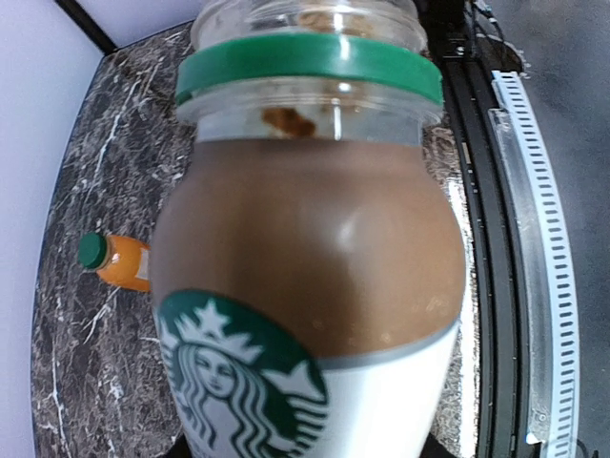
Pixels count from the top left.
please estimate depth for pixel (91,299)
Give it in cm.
around 43 cm
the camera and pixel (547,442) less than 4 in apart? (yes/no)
no
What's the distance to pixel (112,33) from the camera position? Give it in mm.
around 648 mm
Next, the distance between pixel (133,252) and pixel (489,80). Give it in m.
around 0.52 m
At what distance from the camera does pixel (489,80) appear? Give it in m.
around 0.37 m
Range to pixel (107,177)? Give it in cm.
around 49 cm
